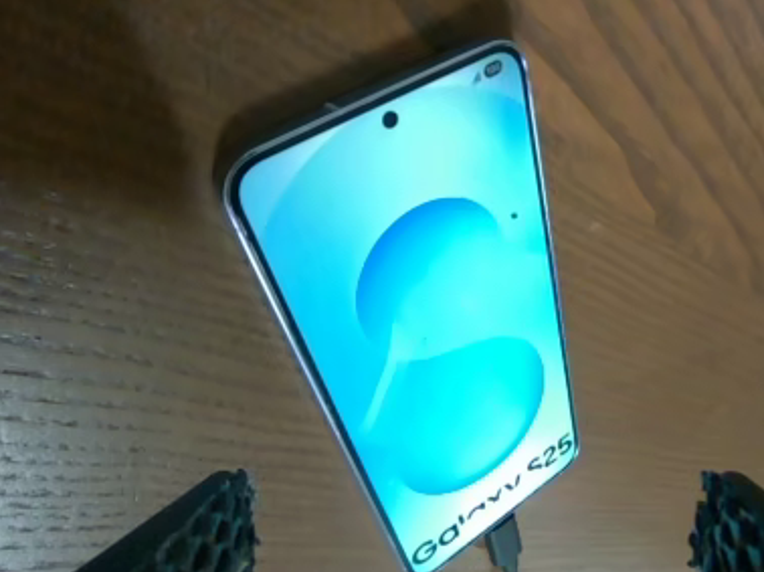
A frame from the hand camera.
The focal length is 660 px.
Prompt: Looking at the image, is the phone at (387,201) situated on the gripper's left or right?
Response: left

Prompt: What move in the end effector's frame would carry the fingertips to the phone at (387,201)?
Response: left 1.6 cm, up 2.8 cm, forward 5.9 cm

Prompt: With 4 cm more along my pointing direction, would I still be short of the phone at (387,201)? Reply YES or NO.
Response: YES

